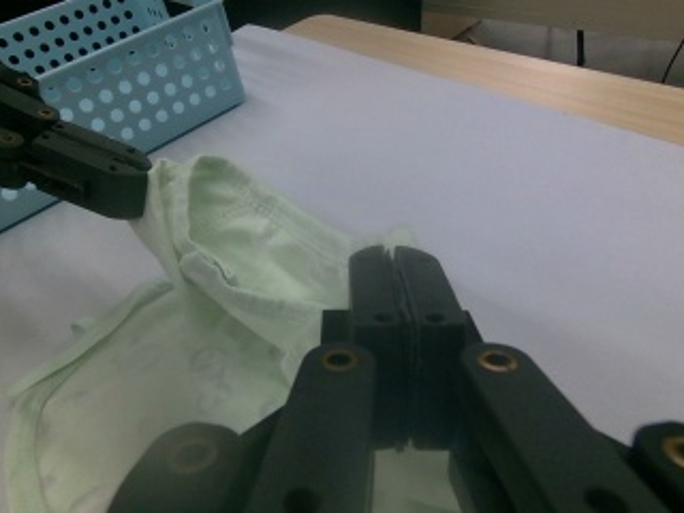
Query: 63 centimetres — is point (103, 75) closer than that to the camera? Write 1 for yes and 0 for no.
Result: 1
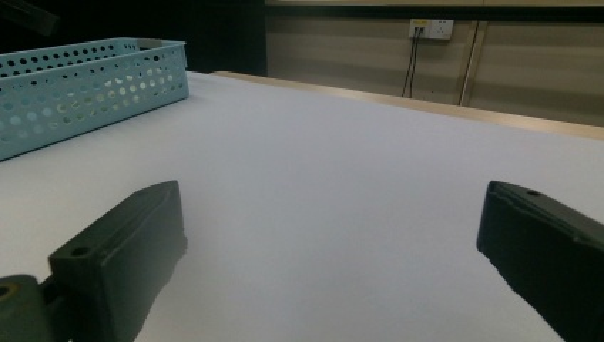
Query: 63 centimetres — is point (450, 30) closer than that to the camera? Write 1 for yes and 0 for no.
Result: 0
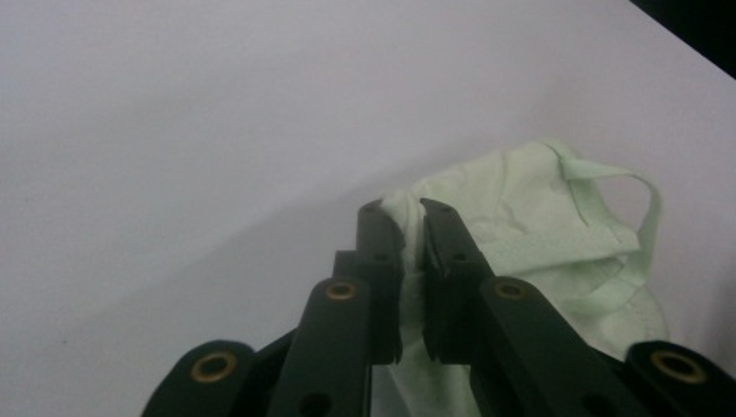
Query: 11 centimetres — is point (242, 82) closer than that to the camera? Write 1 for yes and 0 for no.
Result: 0
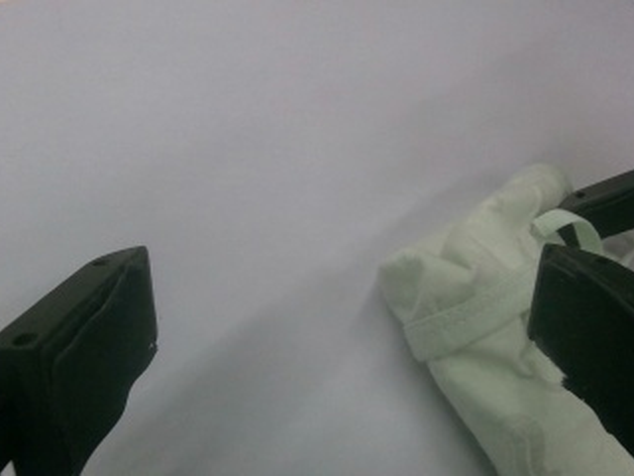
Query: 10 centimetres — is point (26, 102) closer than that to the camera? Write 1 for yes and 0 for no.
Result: 0
